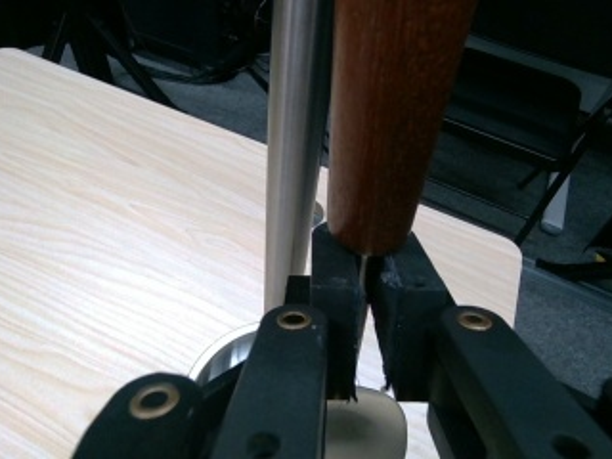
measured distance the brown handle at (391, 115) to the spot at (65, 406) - 36.5 cm
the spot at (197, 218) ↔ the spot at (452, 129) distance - 79.8 cm
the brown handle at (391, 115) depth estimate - 7.0 cm
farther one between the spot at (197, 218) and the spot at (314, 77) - the spot at (197, 218)
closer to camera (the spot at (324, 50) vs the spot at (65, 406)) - the spot at (324, 50)
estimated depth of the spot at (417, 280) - 8.1 cm
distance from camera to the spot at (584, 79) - 113.6 cm
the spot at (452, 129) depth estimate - 104.3 cm
